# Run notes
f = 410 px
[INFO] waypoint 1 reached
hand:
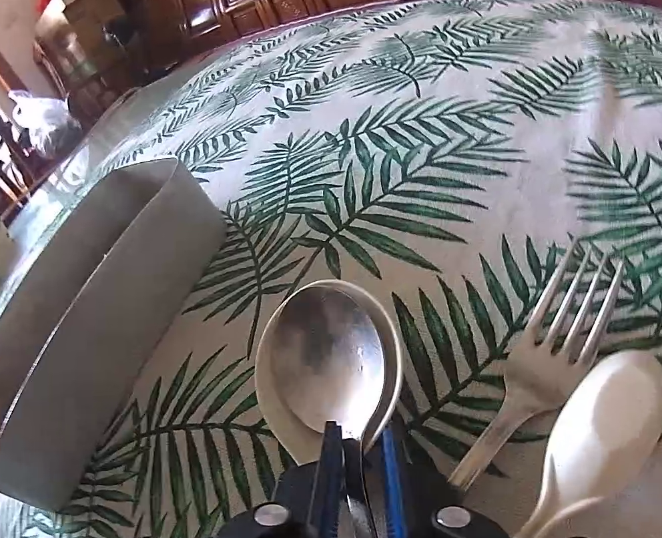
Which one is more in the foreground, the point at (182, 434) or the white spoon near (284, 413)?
the white spoon near (284, 413)
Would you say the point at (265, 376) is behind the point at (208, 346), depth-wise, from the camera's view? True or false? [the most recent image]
false
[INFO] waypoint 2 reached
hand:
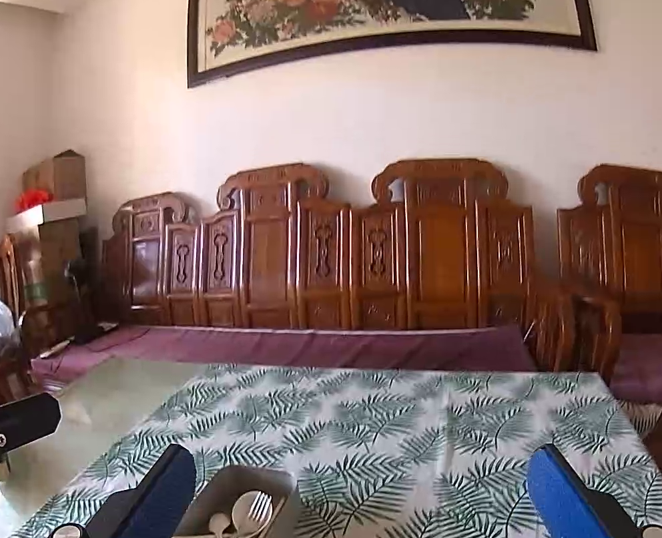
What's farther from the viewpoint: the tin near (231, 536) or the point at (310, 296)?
the point at (310, 296)
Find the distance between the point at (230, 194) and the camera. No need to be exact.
178 cm
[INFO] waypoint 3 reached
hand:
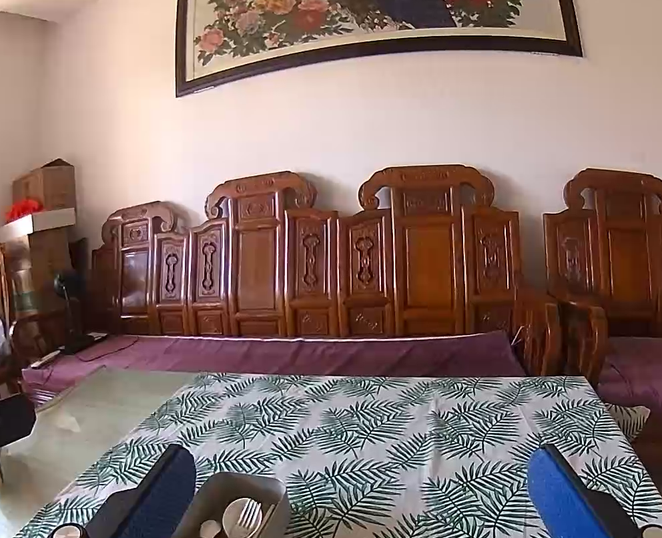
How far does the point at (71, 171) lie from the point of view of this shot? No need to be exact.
205 cm
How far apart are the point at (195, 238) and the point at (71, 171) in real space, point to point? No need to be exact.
105 cm
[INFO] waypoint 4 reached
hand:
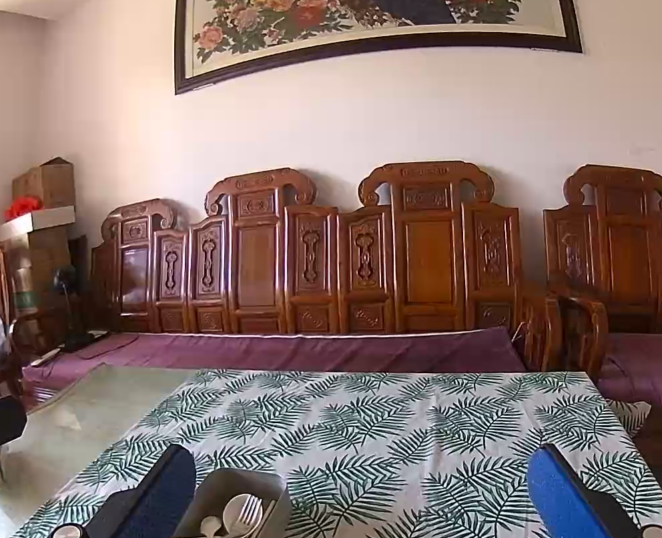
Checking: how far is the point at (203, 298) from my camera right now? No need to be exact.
178 cm
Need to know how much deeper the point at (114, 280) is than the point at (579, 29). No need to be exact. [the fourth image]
69 cm
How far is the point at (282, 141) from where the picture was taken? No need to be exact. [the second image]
171 cm
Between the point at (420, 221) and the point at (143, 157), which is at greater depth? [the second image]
the point at (143, 157)
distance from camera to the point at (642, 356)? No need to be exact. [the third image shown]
102 cm
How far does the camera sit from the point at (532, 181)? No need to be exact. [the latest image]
144 cm
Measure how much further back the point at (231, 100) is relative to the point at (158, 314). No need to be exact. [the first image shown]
23 cm
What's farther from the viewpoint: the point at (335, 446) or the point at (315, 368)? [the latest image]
the point at (315, 368)
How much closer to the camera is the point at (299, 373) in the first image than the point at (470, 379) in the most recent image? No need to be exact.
70 cm
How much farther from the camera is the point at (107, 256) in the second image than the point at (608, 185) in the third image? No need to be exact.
72 cm
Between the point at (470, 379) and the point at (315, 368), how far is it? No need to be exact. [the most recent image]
55 cm
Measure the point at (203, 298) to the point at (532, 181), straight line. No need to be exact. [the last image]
146 cm
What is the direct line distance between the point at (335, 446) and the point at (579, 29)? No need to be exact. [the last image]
179 cm
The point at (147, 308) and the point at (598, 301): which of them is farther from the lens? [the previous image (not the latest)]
the point at (147, 308)
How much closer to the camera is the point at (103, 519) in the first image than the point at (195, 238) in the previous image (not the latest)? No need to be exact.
169 cm
